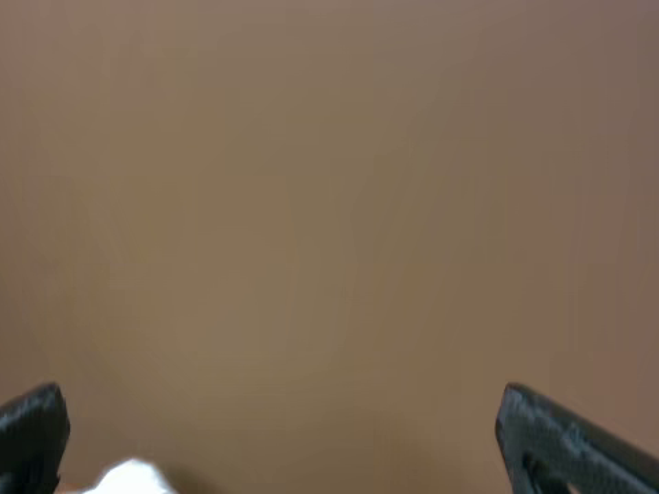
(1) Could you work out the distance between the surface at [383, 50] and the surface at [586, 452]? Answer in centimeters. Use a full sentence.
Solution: The distance of the surface at [383, 50] from the surface at [586, 452] is about 22.7 cm.
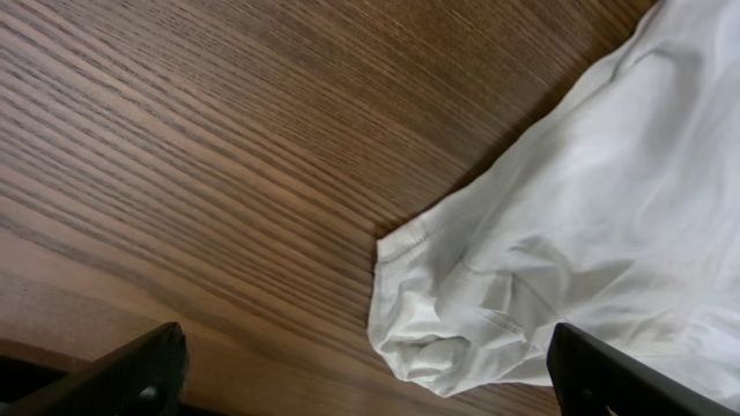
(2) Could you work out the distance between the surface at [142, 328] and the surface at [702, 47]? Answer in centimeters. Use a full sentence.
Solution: The distance of the surface at [142, 328] from the surface at [702, 47] is about 32.9 cm.
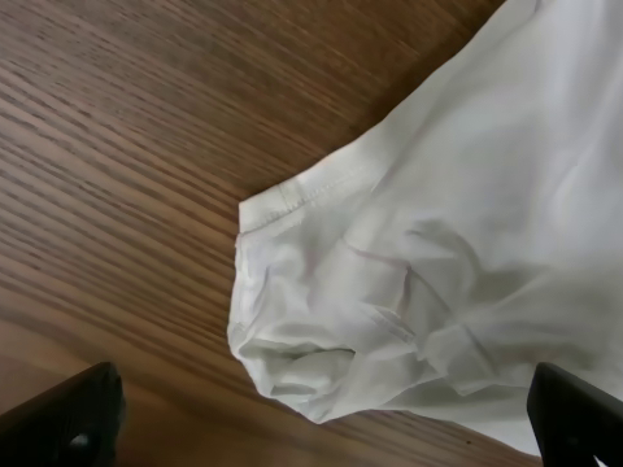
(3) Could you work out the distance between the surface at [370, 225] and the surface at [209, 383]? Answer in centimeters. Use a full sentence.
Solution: The distance of the surface at [370, 225] from the surface at [209, 383] is about 13.5 cm.
